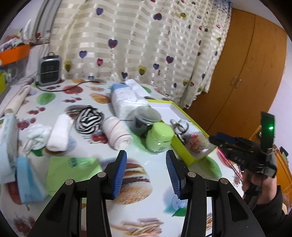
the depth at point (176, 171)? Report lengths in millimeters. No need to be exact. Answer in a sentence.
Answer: Point (176, 171) appears at a camera distance of 81 millimetres.
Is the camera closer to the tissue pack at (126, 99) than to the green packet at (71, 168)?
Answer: nope
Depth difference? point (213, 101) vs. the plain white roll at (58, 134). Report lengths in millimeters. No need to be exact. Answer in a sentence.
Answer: The distance from the camera to point (213, 101) exceeds that to the plain white roll at (58, 134) by 768 millimetres.
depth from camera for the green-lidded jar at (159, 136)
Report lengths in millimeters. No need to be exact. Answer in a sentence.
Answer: The z-distance from the camera to the green-lidded jar at (159, 136) is 234 millimetres.
